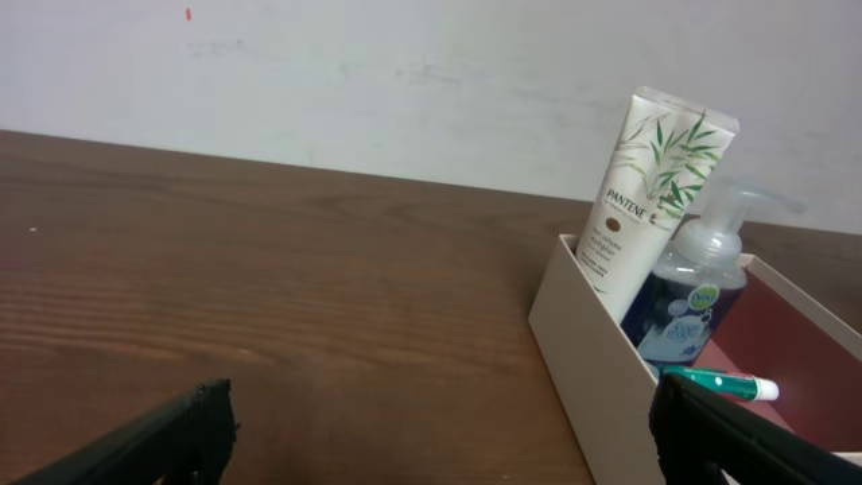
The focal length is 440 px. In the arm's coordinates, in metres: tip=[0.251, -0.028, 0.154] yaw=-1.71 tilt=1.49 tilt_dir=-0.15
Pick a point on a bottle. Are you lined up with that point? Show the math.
Bottle: at (692, 288)
Spot straight below the gripper: below the picture
Gap right in the picture ≈ 0.209 m
Gap up in the picture ≈ 0.192 m
Picture right, in the arm's axes = (cos(yaw), sin(yaw)) = (cos(-1.71), sin(-1.71)) = (-0.139, -0.990)
Picture up, in the arm's axes = (-sin(yaw), cos(yaw)) = (0.990, -0.139)
Move = gap right × picture right + gap up × picture up = 0.209 × (-0.139, -0.990) + 0.192 × (0.990, -0.139) = (0.161, -0.234) m
Goal = tip + move = (0.251, -0.028) + (0.161, -0.234) = (0.412, -0.262) m
Distance to move = √(0.161² + (-0.234)²) = 0.284 m
Lined up (within 0.02 m)? 0.284 ≥ 0.02, so no
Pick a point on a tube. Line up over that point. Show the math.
Tube: at (675, 140)
Spot straight below the gripper: below the picture
Gap right in the picture ≈ 0.144 m
Gap up in the picture ≈ 0.194 m
Picture right, in the arm's axes = (cos(yaw), sin(yaw)) = (cos(-1.71), sin(-1.71)) = (-0.139, -0.990)
Picture up, in the arm's axes = (-sin(yaw), cos(yaw)) = (0.990, -0.139)
Move = gap right × picture right + gap up × picture up = 0.144 × (-0.139, -0.990) + 0.194 × (0.990, -0.139) = (0.172, -0.170) m
Goal = tip + move = (0.251, -0.028) + (0.172, -0.170) = (0.423, -0.198) m
Distance to move = √(0.172² + (-0.170)²) = 0.242 m
Lined up before moving (within 0.02 m)? 0.242 ≥ 0.02, so no
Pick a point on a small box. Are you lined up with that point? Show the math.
Small box: at (783, 341)
Spot straight below the gripper: below the picture
Gap right in the picture ≈ 0.310 m
Gap up in the picture ≈ 0.195 m
Picture right, in the arm's axes = (cos(yaw), sin(yaw)) = (cos(-1.71), sin(-1.71)) = (-0.139, -0.990)
Picture up, in the arm's axes = (-sin(yaw), cos(yaw)) = (0.990, -0.139)
Move = gap right × picture right + gap up × picture up = 0.310 × (-0.139, -0.990) + 0.195 × (0.990, -0.139) = (0.150, -0.334) m
Goal = tip + move = (0.251, -0.028) + (0.150, -0.334) = (0.401, -0.362) m
Distance to move = √(0.150² + (-0.334)²) = 0.366 m
Lined up (within 0.02 m)? 0.366 ≥ 0.02, so no
